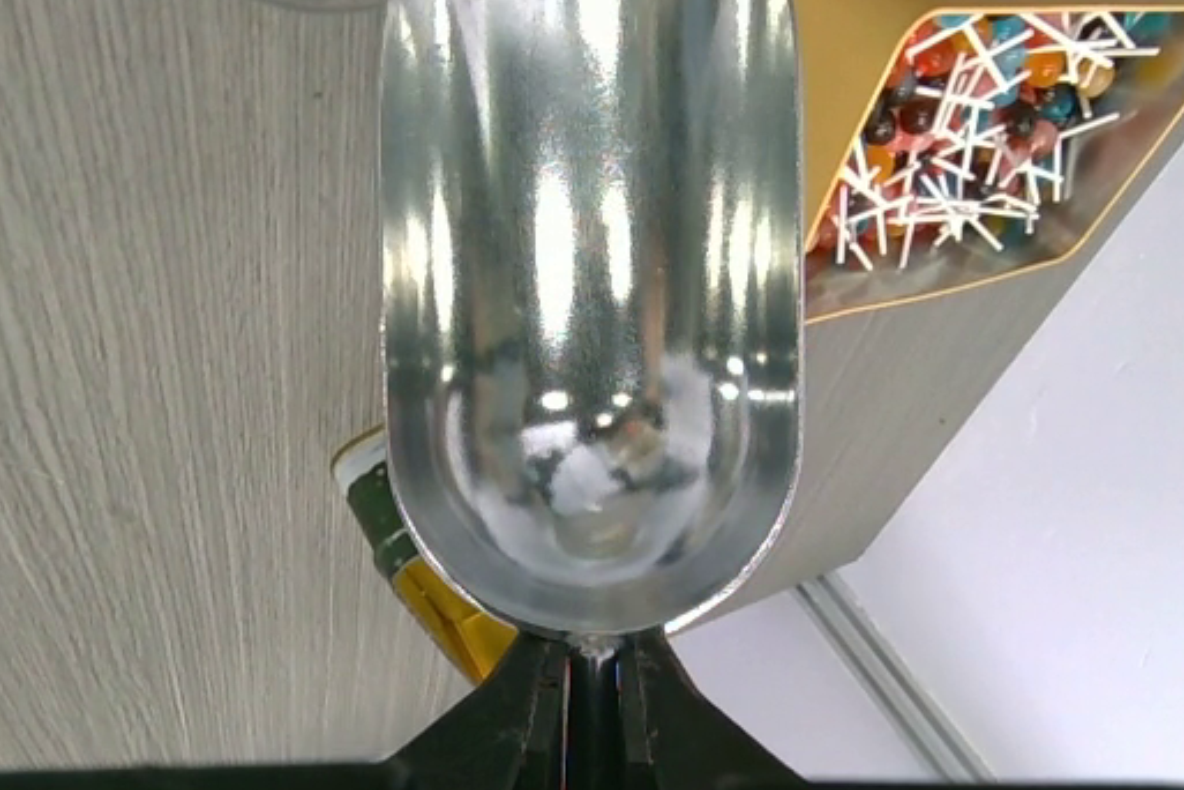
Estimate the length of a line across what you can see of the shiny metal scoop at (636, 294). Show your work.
True size ≈ 5.5 cm
Edges: (384, 294), (799, 294)
Size in pixels = 799 − 384 = 415 px
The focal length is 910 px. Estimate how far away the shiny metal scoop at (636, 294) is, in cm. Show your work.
Distance from the camera = focal length × true size ÷ size in pixels = 910 × 5.5 ÷ 415 = 12.1 cm
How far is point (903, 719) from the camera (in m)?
0.750
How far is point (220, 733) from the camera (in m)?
0.438
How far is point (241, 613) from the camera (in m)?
0.371
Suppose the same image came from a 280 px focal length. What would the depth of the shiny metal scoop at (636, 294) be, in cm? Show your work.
Distance from the camera = focal length × true size ÷ size in pixels = 280 × 5.5 ÷ 415 = 3.7 cm
